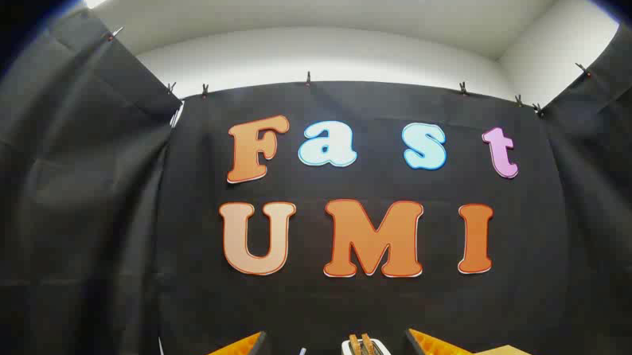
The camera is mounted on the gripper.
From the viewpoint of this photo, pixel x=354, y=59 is 61.6 inches away.
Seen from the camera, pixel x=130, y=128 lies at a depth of 36.0 inches.
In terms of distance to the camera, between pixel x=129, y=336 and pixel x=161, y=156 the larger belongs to pixel x=161, y=156.
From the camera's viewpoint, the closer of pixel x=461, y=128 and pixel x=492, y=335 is pixel x=492, y=335.
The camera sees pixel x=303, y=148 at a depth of 41.0 inches.
